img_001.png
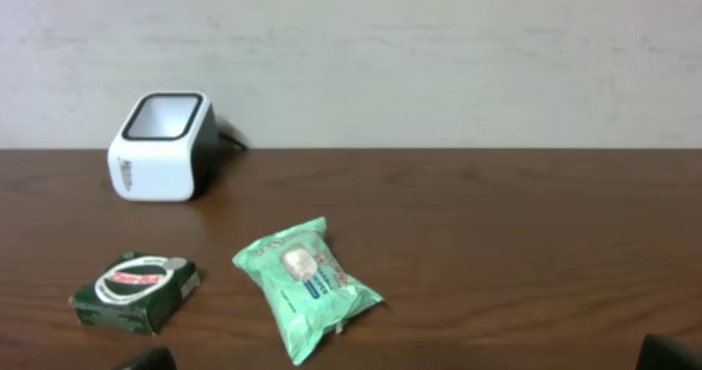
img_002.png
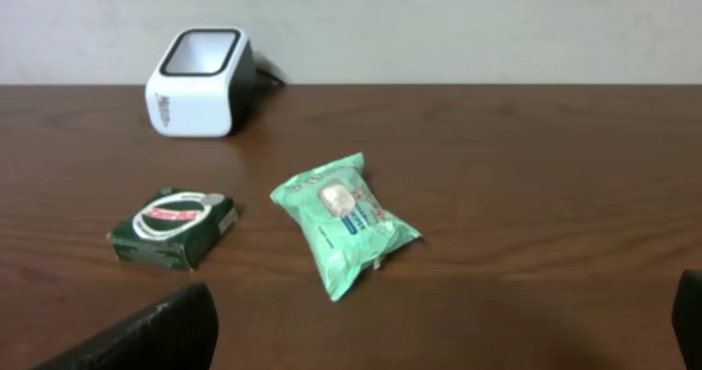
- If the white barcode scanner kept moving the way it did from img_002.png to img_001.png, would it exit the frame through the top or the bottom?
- the bottom
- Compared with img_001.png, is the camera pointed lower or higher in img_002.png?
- lower
